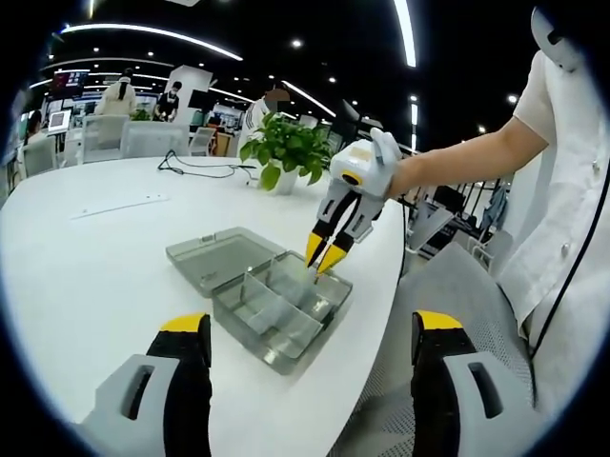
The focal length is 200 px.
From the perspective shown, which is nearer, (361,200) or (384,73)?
(361,200)

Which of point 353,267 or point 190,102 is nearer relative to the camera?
point 353,267

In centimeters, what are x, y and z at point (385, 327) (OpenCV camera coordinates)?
(12.0, 15.7, 27.2)

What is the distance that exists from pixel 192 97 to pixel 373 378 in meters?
4.057

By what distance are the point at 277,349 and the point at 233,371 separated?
59 mm

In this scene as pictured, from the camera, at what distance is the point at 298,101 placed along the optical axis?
4719mm

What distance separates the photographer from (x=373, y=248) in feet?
1.779

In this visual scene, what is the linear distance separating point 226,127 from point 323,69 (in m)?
2.734

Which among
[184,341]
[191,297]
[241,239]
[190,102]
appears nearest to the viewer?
[184,341]

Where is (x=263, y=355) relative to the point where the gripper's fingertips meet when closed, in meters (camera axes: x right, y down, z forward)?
(-0.053, 0.080, 0.064)

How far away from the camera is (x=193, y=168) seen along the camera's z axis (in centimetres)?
76.1

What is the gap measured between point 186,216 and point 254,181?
0.445 metres

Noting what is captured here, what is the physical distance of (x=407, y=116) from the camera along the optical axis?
3.948 meters

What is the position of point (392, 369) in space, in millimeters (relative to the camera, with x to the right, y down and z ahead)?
(108, 186, 197)

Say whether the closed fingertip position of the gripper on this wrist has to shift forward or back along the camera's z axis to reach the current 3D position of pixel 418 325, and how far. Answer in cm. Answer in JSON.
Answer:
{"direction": "back", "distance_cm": 3.0}

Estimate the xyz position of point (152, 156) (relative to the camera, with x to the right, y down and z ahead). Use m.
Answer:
(-0.863, -0.391, 0.809)

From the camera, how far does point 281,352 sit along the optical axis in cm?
15.0

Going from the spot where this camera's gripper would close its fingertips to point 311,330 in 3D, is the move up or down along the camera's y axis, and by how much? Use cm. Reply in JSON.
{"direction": "down", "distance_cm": 5.0}

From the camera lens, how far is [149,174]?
1.780 feet

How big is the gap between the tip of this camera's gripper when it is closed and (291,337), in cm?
12.8

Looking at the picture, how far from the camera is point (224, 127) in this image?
4103mm

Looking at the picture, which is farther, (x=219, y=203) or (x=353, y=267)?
(x=219, y=203)

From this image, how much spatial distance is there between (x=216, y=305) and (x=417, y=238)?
1449 millimetres

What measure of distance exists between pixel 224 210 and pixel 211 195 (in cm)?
10.9

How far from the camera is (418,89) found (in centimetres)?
278.0

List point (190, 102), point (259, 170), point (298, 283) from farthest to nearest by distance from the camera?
point (190, 102) > point (259, 170) > point (298, 283)

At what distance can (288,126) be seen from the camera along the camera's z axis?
2.204 feet
